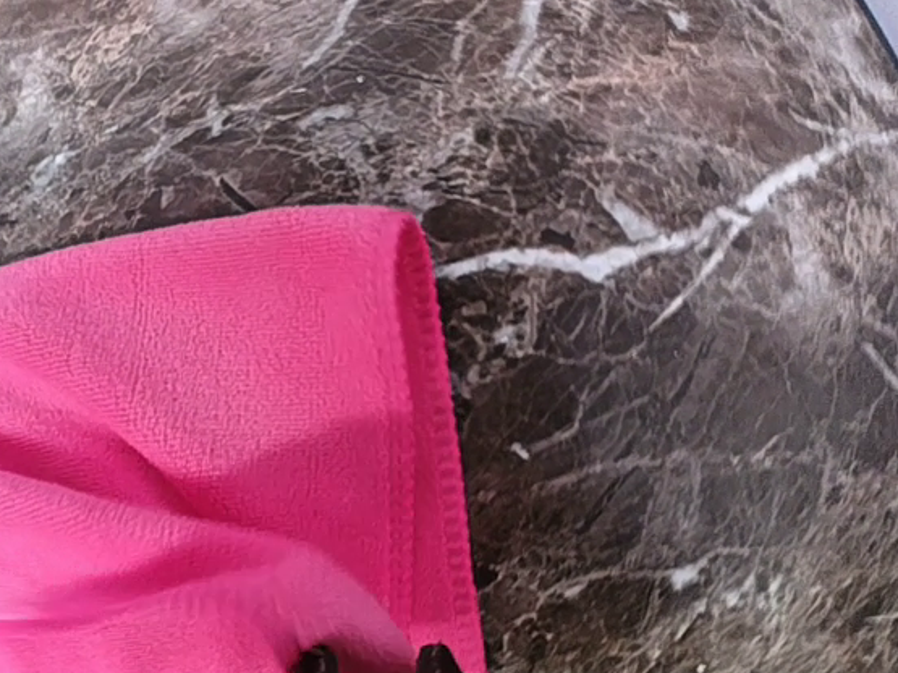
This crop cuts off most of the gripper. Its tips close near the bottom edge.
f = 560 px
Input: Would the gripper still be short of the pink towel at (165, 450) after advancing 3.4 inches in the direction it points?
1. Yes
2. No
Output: 2.
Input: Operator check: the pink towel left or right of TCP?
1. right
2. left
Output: 2.
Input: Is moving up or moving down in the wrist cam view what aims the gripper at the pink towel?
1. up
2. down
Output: 1.
